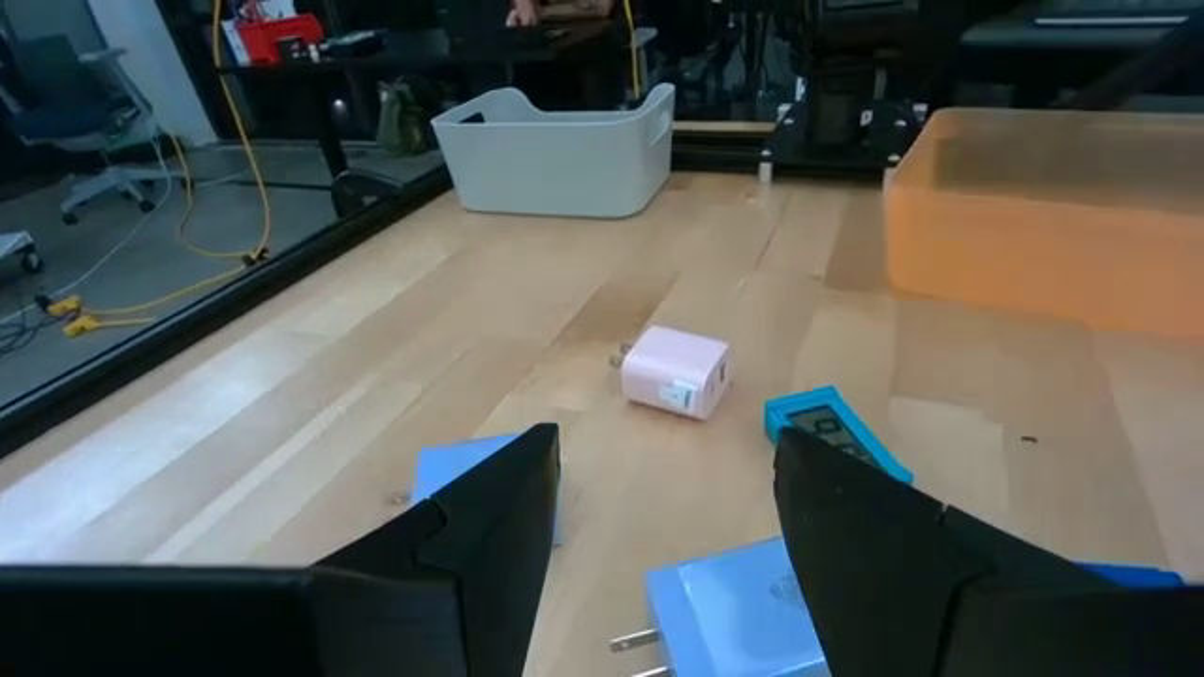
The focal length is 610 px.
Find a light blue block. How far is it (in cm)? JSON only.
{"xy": [448, 459], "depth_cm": 25.2}
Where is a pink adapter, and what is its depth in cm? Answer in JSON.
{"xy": [674, 373], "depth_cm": 29.0}
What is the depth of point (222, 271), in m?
2.544
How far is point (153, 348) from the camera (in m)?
0.388
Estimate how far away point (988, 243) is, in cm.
33.1
